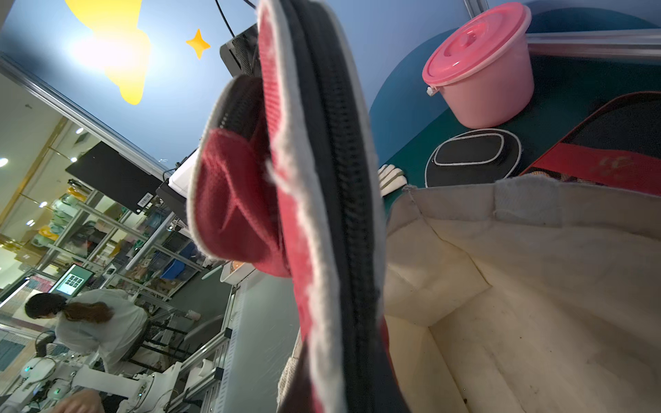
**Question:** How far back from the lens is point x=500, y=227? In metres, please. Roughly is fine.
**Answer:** The camera is 0.19 metres from point x=500, y=227.

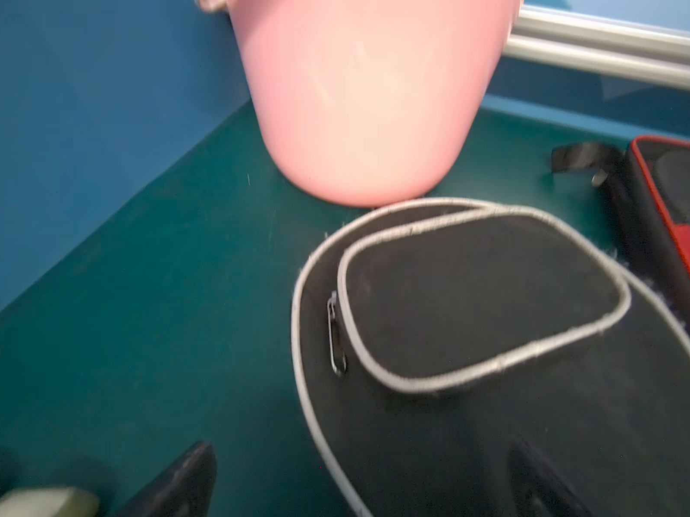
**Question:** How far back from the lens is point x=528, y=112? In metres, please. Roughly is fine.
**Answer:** The camera is 0.32 metres from point x=528, y=112.

